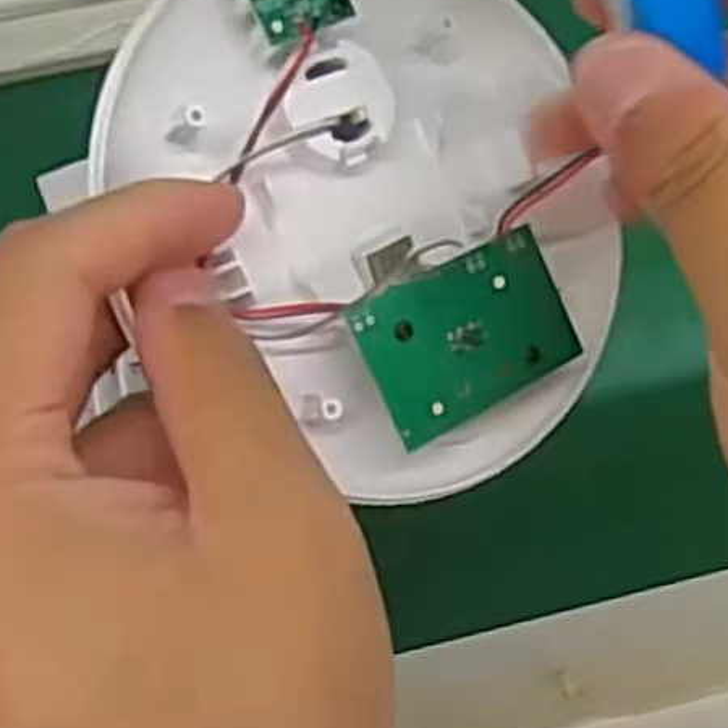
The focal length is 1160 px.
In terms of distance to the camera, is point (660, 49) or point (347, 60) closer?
point (660, 49)

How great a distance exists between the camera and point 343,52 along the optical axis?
0.225 meters

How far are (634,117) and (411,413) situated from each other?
0.066 meters

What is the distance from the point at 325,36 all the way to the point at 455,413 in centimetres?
7.5

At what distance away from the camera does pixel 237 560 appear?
17.0 centimetres

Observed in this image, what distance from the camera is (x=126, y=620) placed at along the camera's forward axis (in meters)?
0.158

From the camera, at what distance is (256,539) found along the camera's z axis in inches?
6.82

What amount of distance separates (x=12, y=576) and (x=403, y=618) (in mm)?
163

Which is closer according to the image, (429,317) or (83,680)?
(83,680)

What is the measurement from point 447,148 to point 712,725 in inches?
7.07

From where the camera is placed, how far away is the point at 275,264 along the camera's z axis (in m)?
0.222

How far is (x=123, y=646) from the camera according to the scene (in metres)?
0.157

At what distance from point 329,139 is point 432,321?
1.54 inches

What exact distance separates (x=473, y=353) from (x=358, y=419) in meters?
0.026

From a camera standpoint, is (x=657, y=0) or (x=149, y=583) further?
(x=657, y=0)

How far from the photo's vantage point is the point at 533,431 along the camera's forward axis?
236 mm

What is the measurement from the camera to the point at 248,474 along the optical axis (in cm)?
18.1

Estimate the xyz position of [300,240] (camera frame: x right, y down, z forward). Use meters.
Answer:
(-0.012, -0.024, 0.226)

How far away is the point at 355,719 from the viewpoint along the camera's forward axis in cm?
17.4

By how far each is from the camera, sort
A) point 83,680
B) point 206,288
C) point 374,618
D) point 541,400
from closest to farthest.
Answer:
point 83,680, point 374,618, point 206,288, point 541,400

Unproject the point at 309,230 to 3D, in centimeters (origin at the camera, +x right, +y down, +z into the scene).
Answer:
(-1.0, -2.6, 22.7)

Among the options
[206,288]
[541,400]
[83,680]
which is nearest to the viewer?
[83,680]

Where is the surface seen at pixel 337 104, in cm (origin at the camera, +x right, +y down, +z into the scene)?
(-0.5, -4.9, 22.5)
